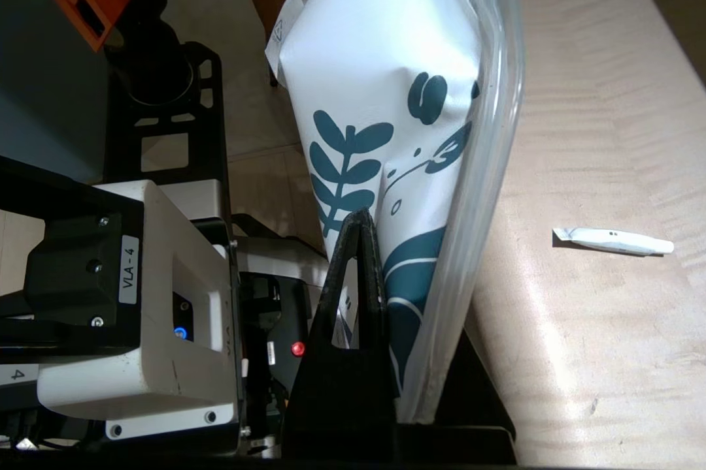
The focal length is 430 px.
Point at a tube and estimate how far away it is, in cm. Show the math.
Location: (614, 241)
Edges: (553, 232), (673, 249)
Size in the image = sqrt((673 - 553)**2 + (249 - 232)**2) = 121 px
Real size ~ 7.6 cm
Distance = focal length * real size / size in the image = 430 * 7.6 / 121 = 27.0 cm
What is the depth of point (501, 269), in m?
0.293
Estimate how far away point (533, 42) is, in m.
0.352
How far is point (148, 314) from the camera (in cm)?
25.1
